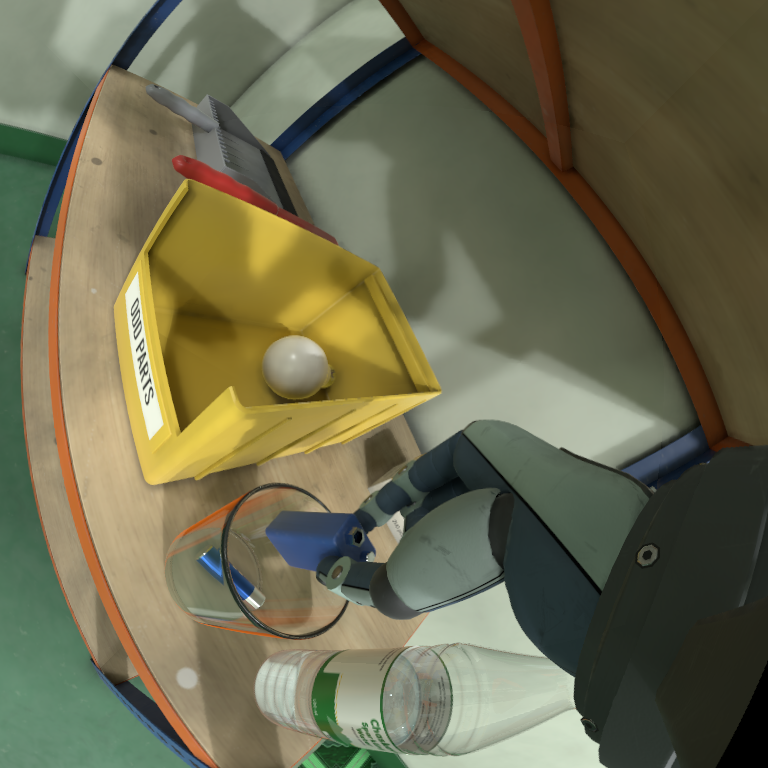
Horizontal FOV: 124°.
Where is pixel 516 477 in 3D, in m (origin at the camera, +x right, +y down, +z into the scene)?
(0.031, 0.022, 0.078)

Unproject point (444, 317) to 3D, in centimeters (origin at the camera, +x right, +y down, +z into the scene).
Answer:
(9.0, -9.9, 51.9)

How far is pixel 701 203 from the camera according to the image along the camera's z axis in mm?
176

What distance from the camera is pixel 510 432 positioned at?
0.326 ft

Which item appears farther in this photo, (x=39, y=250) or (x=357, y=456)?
(x=39, y=250)

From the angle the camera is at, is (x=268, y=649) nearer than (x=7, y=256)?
Yes

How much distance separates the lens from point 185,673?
137 millimetres

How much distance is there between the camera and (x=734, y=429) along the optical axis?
282 mm

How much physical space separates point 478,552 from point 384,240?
56.9 centimetres

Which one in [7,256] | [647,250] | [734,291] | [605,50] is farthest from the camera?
[7,256]

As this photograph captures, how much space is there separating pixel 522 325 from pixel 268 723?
0.515 metres

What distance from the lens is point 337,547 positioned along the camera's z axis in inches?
5.01

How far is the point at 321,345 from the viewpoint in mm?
397

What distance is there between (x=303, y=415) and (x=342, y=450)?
20.6cm

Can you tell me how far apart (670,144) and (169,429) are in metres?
0.392

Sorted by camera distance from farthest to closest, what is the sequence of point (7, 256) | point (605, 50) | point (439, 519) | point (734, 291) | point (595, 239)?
1. point (7, 256)
2. point (595, 239)
3. point (734, 291)
4. point (605, 50)
5. point (439, 519)

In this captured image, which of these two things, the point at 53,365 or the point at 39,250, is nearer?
the point at 53,365

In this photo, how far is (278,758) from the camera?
5.33 inches

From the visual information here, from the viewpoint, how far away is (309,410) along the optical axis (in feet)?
0.565

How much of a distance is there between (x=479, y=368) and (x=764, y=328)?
372mm

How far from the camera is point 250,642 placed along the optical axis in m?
0.184

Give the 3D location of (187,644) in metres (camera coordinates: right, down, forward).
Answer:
(-0.118, 0.157, 0.151)

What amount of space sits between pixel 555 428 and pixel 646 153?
0.355 m
